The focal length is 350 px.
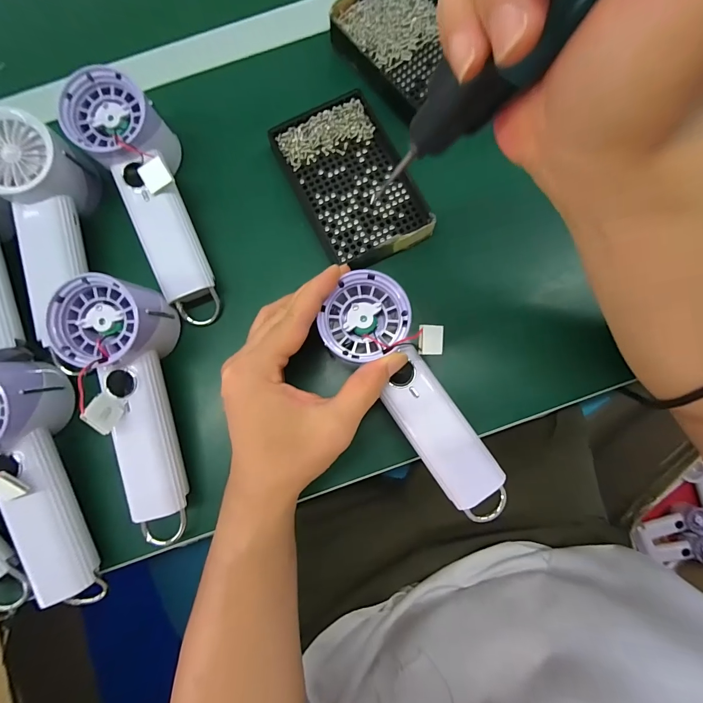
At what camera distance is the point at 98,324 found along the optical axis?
0.244 metres

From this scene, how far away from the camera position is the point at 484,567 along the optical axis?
1.185ft

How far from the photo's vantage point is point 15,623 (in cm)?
40.4

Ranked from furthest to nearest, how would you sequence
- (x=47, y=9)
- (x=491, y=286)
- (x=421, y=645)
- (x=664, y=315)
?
1. (x=47, y=9)
2. (x=491, y=286)
3. (x=421, y=645)
4. (x=664, y=315)

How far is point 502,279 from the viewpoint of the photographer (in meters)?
0.354

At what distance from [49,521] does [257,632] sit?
0.549 ft

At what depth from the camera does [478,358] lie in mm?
377

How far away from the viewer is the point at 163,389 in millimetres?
265

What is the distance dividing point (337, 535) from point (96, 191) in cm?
43.3

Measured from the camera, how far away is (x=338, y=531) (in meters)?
0.423

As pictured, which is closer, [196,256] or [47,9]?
[196,256]

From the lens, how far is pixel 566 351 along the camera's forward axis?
32.1 centimetres

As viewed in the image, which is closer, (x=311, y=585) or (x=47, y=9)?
(x=311, y=585)

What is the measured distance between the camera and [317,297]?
0.749ft

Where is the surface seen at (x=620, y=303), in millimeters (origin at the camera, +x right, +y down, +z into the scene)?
(163, -29, 212)

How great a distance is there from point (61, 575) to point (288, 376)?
21.4 cm

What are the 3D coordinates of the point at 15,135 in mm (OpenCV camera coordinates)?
(-246, -158, 256)

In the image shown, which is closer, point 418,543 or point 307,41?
point 307,41

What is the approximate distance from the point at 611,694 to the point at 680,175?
0.978ft

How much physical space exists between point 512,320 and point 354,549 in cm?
31.6

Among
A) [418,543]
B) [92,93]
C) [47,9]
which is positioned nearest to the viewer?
[92,93]

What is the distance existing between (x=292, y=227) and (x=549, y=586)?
40.9cm

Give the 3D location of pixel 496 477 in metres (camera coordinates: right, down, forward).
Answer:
(0.097, 0.084, 0.233)
